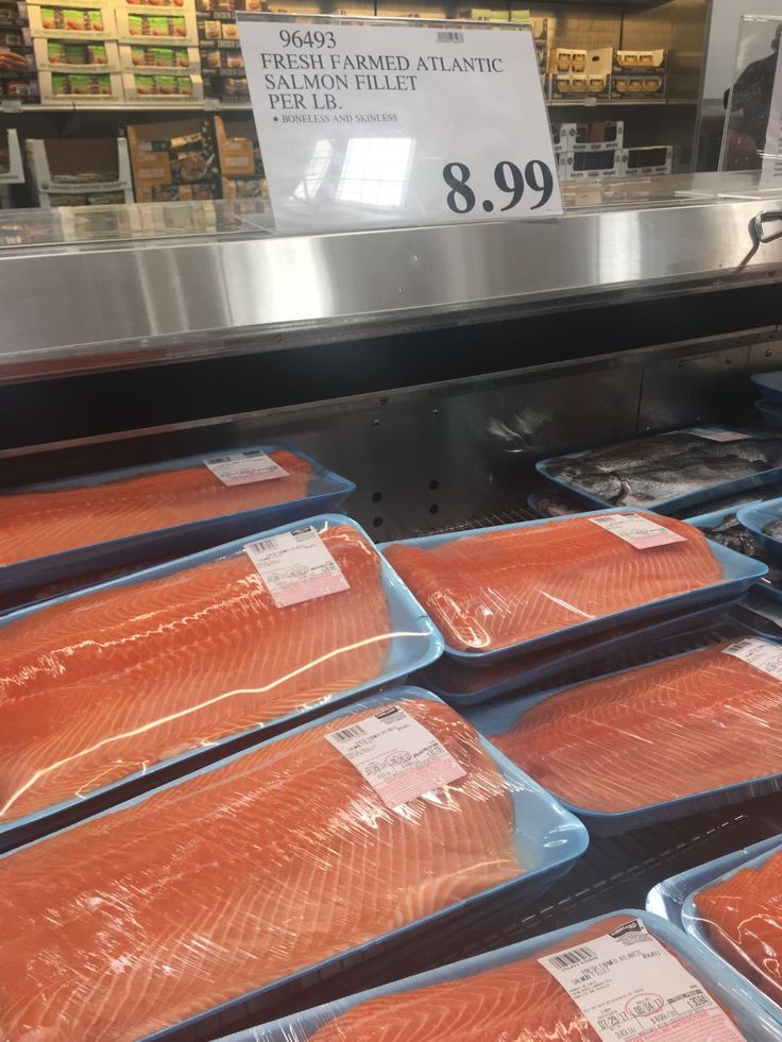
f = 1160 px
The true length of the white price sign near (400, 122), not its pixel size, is 0.253 meters.
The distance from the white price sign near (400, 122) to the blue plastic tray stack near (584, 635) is 0.476 meters.
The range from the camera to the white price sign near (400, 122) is 0.961 meters.
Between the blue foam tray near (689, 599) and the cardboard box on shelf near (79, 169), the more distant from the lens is the cardboard box on shelf.
